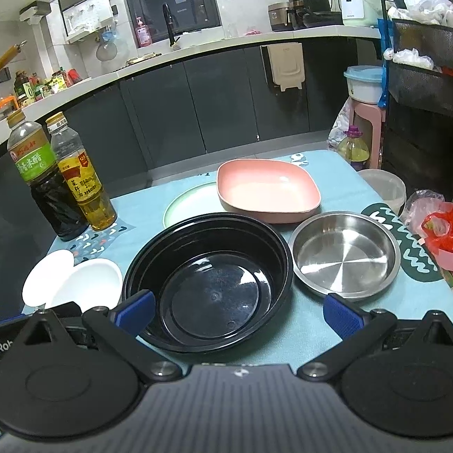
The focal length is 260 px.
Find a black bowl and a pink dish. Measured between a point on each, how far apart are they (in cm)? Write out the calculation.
Black bowl: pixel (218, 274), depth ≈ 28.2 cm
Pink dish: pixel (268, 191), depth ≈ 37.6 cm
Gap in the image plane ≈ 12.5 cm
Depth gap = 37.6 - 28.2 = 9.4 cm
Straight-line distance = sqrt(gap in the image plane^2 + depth gap^2) = sqrt(12.5^2 + 9.4^2) = 15.6 cm
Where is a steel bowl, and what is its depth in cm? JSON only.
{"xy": [344, 253], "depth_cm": 27.1}
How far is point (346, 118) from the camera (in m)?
1.116
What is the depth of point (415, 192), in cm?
73.6
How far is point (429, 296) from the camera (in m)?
0.205
